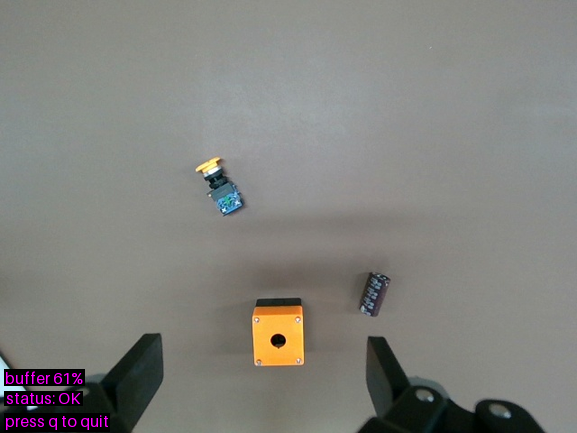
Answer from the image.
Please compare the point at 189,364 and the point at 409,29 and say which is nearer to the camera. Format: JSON {"estimate": "point at 409,29"}
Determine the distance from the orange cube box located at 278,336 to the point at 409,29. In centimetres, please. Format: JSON {"estimate_cm": 47.3}
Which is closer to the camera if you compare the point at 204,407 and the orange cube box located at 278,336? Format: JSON {"estimate": "orange cube box located at 278,336"}
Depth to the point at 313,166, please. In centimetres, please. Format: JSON {"estimate_cm": 51.5}
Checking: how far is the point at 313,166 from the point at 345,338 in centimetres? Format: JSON {"estimate_cm": 28.1}
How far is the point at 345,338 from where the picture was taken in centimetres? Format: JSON {"estimate_cm": 56.3}
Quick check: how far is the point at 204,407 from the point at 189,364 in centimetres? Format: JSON {"estimate_cm": 8.2}
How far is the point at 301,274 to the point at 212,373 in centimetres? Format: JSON {"estimate_cm": 22.5}
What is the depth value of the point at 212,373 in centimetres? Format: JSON {"estimate_cm": 57.5}
